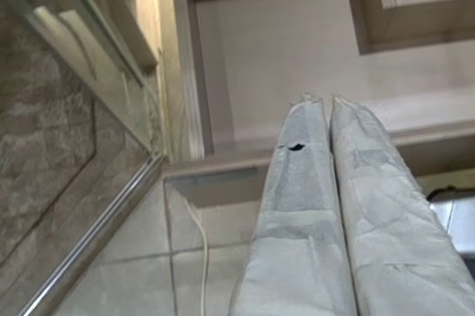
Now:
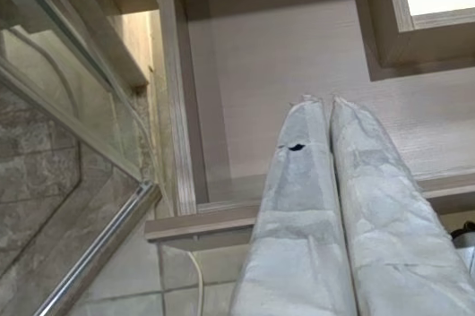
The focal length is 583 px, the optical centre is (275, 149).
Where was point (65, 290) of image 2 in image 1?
[82, 251]
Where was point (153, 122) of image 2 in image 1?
[162, 98]
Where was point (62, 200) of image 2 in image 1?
[78, 171]
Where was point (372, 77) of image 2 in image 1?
[361, 51]
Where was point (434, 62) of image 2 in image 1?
[416, 38]
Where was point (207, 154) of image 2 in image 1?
[213, 120]
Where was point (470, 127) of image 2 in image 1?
[448, 96]
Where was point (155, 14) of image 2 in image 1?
out of view
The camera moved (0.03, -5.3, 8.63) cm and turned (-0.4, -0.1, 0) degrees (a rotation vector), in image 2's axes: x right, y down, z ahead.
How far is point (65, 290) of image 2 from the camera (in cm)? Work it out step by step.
In image 1: (82, 251)
Lens distortion: small
With the camera's turn undone = (82, 251) rotated by (0.4, 0.1, 0) degrees = (83, 247)
Shift in y = 247 − 290 = -43 px
Pixels from centre = 247 − 149 = 98 px
Depth = (focal length × move down − pixels from centre × move ahead) ÷ shift = (583 × (-5.3) − 98 × 8.63) ÷ (-43) = (-3089.9 − 845.74) ÷ (-43) = -3935.64 ÷ (-43) = 91.5 cm
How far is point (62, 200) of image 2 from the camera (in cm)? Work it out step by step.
In image 1: (78, 171)
Lens distortion: small
With the camera's turn undone = (78, 171) rotated by (0.4, 0.1, 0) degrees = (79, 167)
Shift in y = 167 − 200 = -33 px
Pixels from centre = 167 − 149 = 18 px
Depth = (focal length × move down − pixels from centre × move ahead) ÷ shift = (583 × (-5.3) − 18 × 8.63) ÷ (-33) = (-3089.9 − 155.34) ÷ (-33) = -3245.24 ÷ (-33) = 98.3 cm
